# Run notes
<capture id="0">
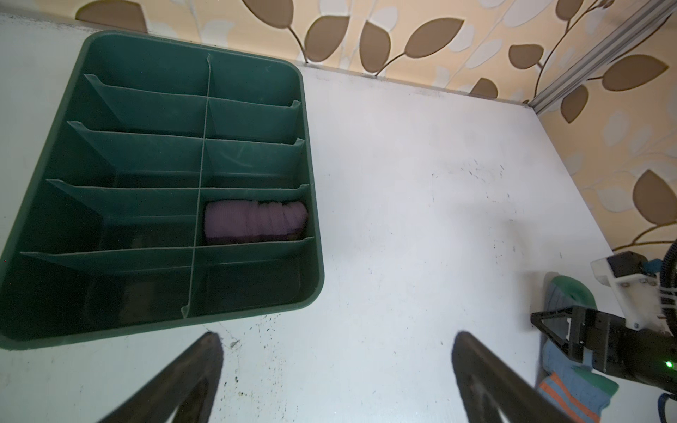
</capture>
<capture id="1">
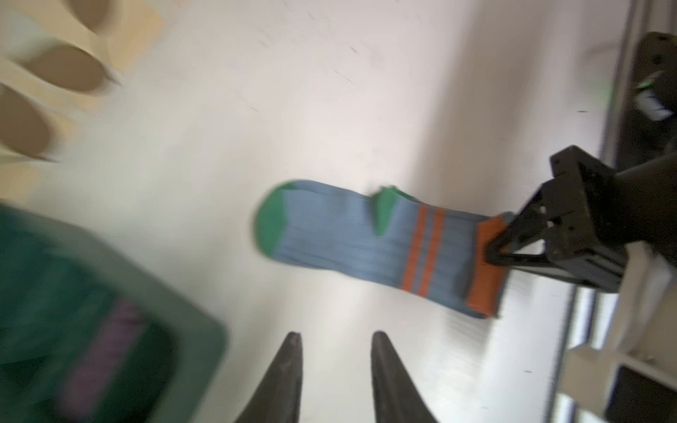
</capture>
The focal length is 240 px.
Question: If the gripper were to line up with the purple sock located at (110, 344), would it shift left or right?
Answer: Left, judging by the image.

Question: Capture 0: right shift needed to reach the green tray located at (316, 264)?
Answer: no

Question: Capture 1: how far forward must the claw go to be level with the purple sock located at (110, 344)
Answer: It's 0.082 m.

